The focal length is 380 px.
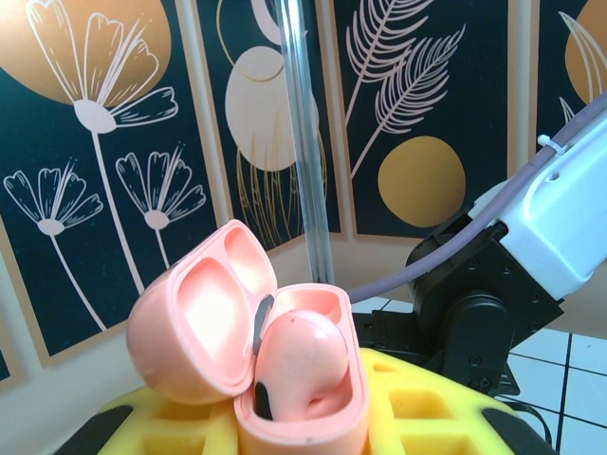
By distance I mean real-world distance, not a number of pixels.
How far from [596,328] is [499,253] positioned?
23.52 inches

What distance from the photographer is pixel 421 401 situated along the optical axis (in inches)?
2.72

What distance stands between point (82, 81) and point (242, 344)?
0.56 metres

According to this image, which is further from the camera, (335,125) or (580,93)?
(335,125)

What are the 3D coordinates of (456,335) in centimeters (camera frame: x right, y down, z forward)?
(8.0, 5.4, 19.2)

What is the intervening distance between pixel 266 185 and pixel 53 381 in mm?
492

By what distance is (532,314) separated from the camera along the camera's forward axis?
0.647 feet

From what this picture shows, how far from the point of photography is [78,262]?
0.51 m

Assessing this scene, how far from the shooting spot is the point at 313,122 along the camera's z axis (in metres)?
0.84

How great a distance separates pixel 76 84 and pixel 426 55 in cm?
56.1

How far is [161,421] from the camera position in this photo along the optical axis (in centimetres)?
6.2

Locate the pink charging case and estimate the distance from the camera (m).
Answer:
(190, 332), 0.057 m

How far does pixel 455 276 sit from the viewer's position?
19.8 centimetres

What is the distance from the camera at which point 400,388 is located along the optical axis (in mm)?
69

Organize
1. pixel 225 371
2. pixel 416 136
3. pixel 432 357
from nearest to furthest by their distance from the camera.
1. pixel 225 371
2. pixel 432 357
3. pixel 416 136

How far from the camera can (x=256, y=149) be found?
762 millimetres

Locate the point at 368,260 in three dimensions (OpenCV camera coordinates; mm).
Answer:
(153, 70, 861)

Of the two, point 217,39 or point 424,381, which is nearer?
point 424,381
